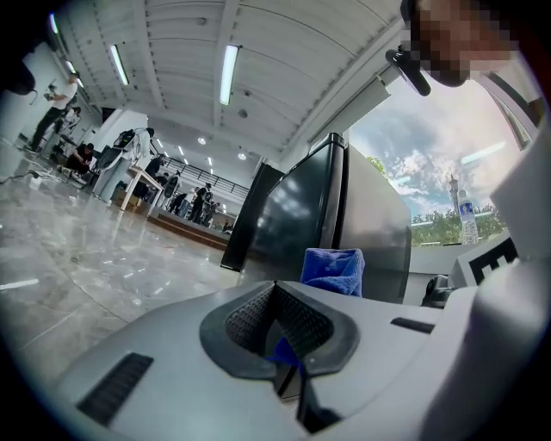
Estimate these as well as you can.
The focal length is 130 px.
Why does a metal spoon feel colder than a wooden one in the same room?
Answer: Metal conducts heat away from your hand faster than wood does.
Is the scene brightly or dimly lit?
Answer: Brightly lit, by daylight and ceiling lights.
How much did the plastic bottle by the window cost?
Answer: Can't tell from the photo.
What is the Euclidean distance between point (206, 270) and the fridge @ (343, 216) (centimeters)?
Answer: 90.8
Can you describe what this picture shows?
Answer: A tilted wide-angle view from a gripper shows a large indoor space with a shiny floor, a dark fridge-like cabinet, a blue cloth, a window and several people in the background.
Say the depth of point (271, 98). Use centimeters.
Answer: 206.6
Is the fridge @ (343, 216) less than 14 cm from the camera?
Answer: no
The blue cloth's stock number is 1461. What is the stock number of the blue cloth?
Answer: 1461
